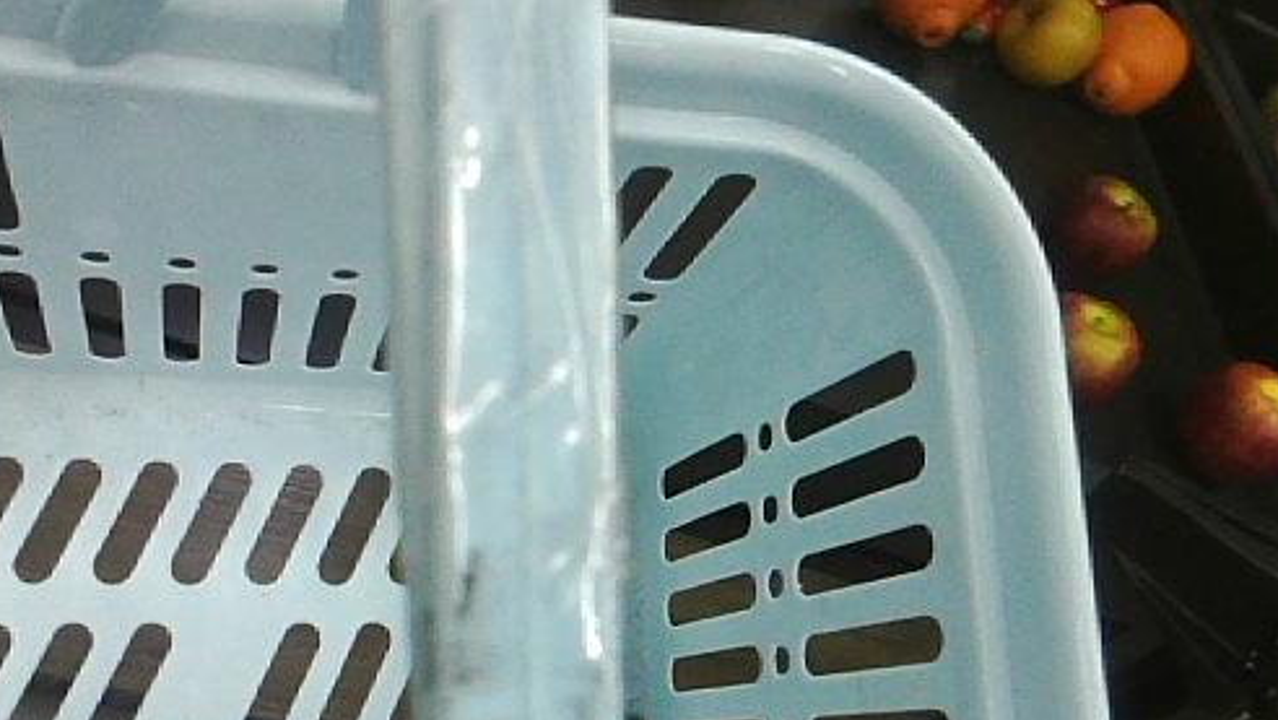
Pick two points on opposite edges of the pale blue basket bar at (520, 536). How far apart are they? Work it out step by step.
True span ≈ 1.4 cm
Opposite edges: (400, 540), (620, 534)
Apparent span = √((620 − 400)² + (540 − 534)²) = 220 px
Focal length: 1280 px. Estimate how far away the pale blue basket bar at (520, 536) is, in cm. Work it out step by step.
Depth = focal length × true span ÷ apparent span = 1280 × 1.4 ÷ 220 = 8.1 cm
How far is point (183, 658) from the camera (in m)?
0.307
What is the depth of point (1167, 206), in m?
1.070
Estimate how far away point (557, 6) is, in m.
0.083
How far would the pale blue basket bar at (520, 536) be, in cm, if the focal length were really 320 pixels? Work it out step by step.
Depth = focal length × true span ÷ apparent span = 320 × 1.4 ÷ 220 = 2.0 cm
